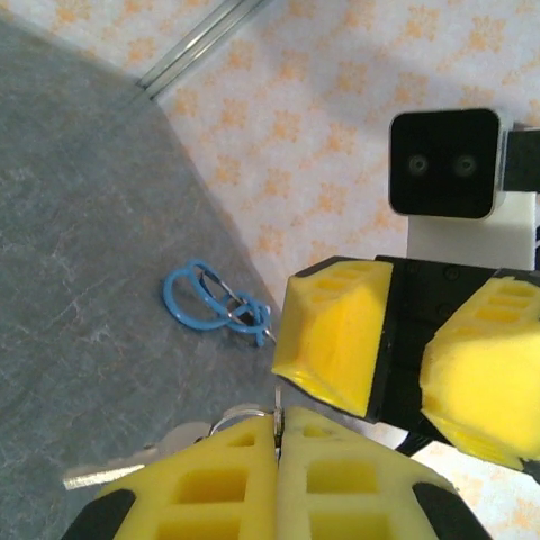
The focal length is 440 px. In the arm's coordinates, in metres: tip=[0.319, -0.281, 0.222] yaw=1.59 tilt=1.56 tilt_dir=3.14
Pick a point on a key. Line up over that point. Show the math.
Key: pixel (81, 478)
Where the gripper would land: left of the image
Gap right in the image ≈ 0.058 m
Gap up in the image ≈ 0.113 m
Image right, in the arm's axes = (cos(yaw), sin(yaw)) = (cos(1.59), sin(1.59)) = (-0.019, 1.000)
Image up, in the arm's axes = (-sin(yaw), cos(yaw)) = (-1.000, -0.019)
Move = gap right × image right + gap up × image up = 0.058 × (-0.019, 1.000) + 0.113 × (-1.000, -0.019) = (-0.114, 0.056) m
Goal = tip + move = (0.319, -0.281) + (-0.114, 0.056) = (0.205, -0.225) m
Distance to move = √((-0.114)² + 0.056²) = 0.127 m
Lined up already (within 0.02 m)? 0.127 ≥ 0.02, so no
